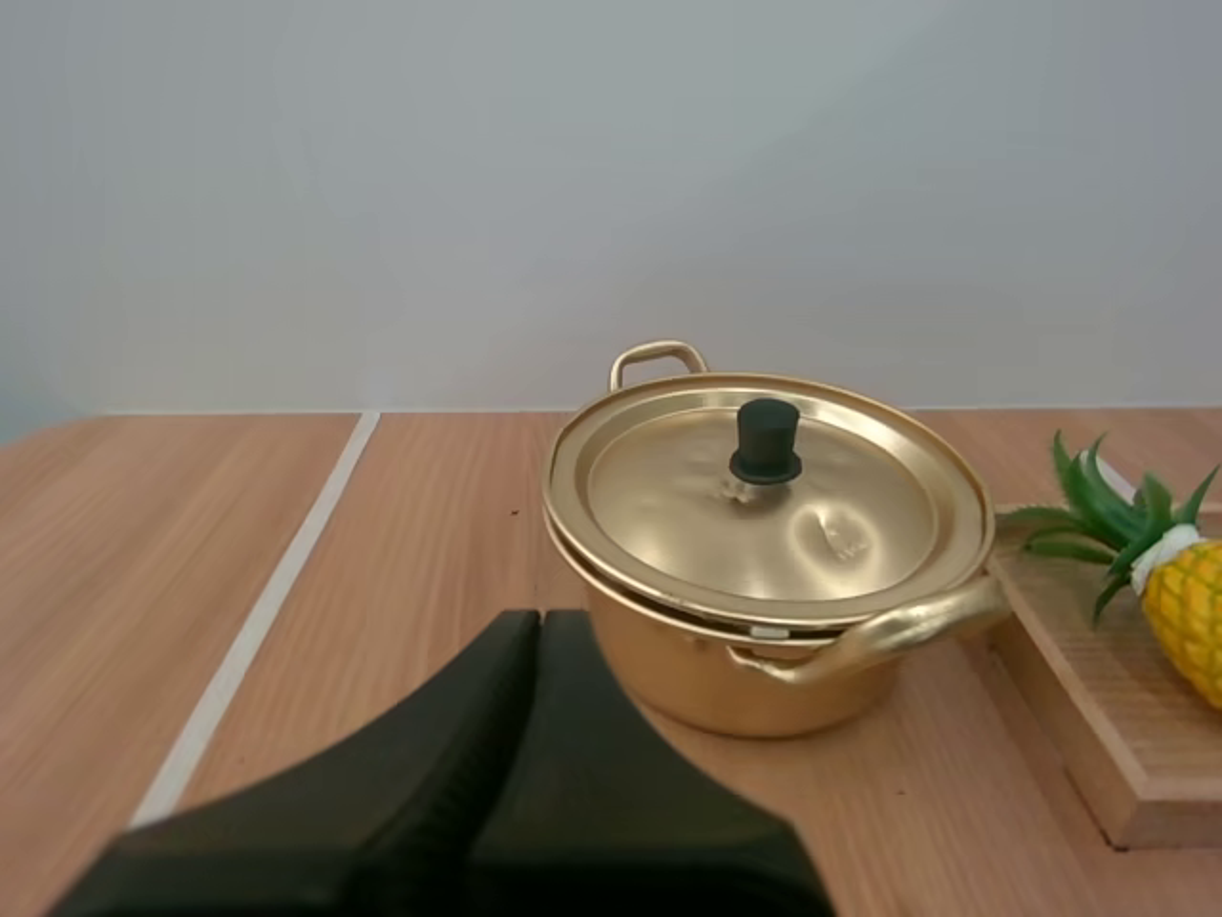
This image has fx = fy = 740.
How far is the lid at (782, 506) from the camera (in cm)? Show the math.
Physical size: about 16.4 cm
Opposite edges: (557, 441), (980, 565)
Apparent size = sqrt((980 - 557)^2 + (565 - 441)^2) = 441 px
Distance = focal length * physical size / apparent size = 740 * 16.4 / 441 = 27.5 cm
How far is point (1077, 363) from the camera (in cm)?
48.6
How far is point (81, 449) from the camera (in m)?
0.450
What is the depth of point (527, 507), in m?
0.401
